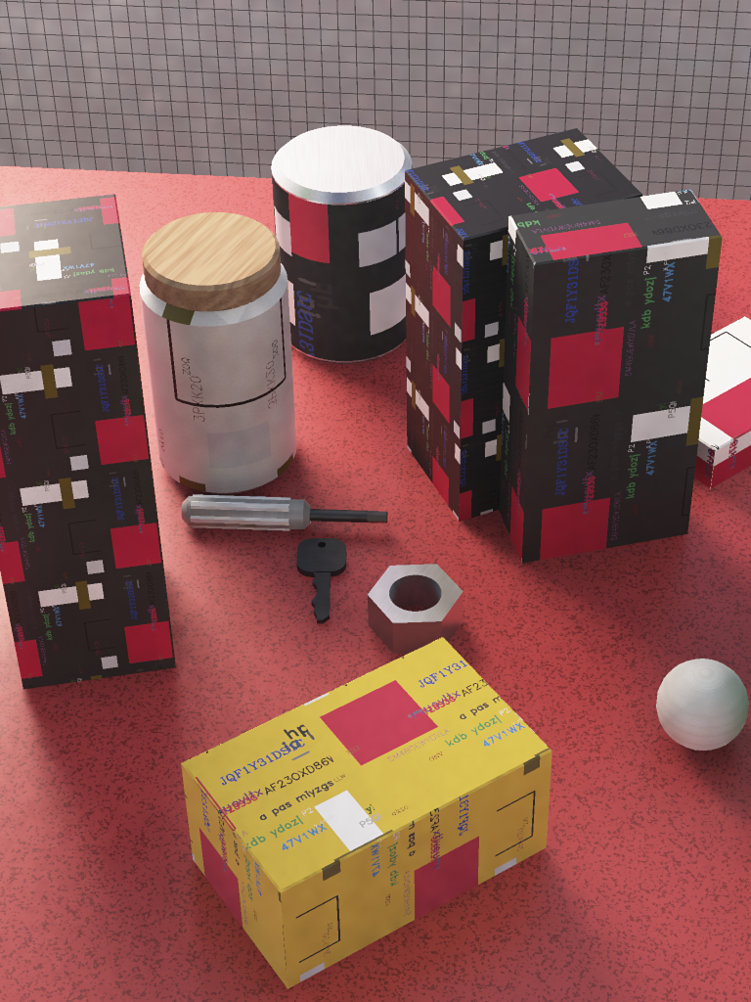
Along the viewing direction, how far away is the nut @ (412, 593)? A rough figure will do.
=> 94 cm.
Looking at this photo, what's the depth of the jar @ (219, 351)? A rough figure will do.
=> 94 cm.
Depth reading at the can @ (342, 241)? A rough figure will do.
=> 103 cm.
